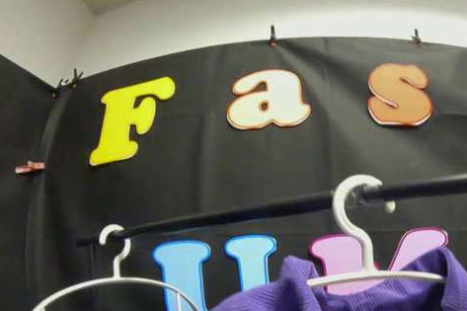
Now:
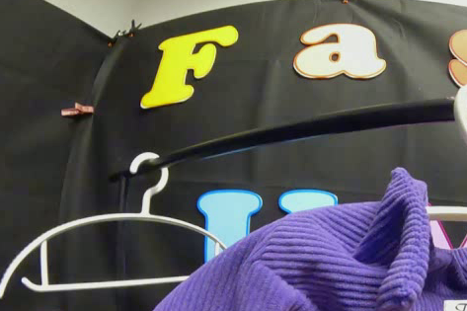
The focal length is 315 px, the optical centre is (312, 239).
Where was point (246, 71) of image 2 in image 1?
[184, 125]
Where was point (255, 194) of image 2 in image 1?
[203, 243]
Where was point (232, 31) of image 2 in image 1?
[169, 83]
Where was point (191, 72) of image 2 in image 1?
[133, 127]
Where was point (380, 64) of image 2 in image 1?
[305, 110]
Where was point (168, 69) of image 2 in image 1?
[112, 124]
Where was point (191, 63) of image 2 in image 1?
[133, 118]
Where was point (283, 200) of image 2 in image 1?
[229, 246]
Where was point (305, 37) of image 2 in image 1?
[236, 86]
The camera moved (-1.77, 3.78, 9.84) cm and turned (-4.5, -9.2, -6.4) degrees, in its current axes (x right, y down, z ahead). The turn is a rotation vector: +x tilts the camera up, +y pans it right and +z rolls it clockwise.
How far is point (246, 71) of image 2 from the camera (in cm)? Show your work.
Match in image 1: (184, 125)
Lens distortion: too large to triangulate
Depth by eye ≈ 72.4 cm
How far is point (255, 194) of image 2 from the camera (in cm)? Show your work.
Match in image 1: (203, 243)
Lens distortion: too large to triangulate
Depth by eye ≈ 70.7 cm
